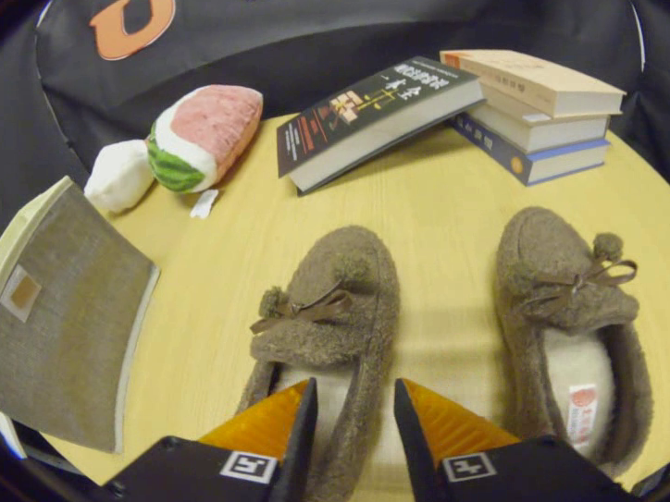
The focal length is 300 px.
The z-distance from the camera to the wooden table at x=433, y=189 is 12.5 inches.
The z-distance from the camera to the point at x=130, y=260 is 11.0 inches.
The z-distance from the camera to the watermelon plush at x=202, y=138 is 14.1 inches.
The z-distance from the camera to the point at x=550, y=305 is 5.0 inches.
